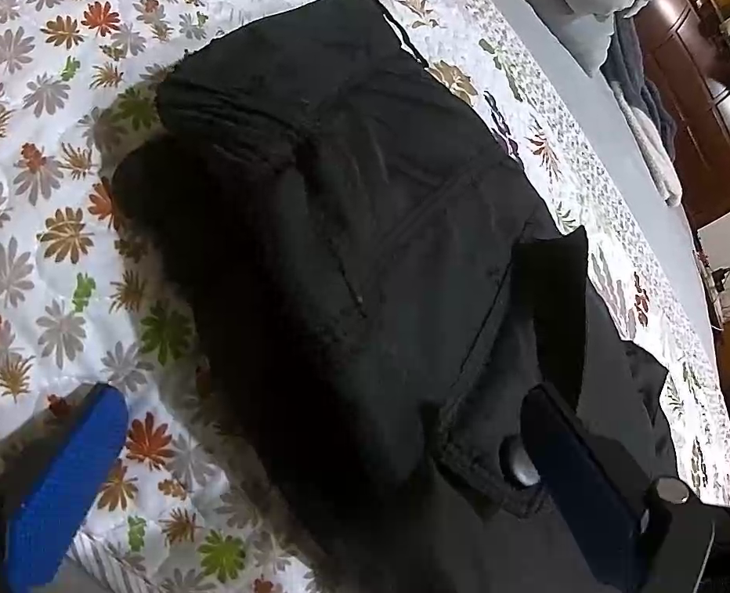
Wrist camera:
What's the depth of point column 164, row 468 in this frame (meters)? 0.107 meters
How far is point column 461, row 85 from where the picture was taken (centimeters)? 35.6 centimeters
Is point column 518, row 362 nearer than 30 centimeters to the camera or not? Yes
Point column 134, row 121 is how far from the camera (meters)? 0.118 meters
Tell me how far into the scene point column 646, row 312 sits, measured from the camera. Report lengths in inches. 24.1 inches
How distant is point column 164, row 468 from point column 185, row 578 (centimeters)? 3.1 centimeters
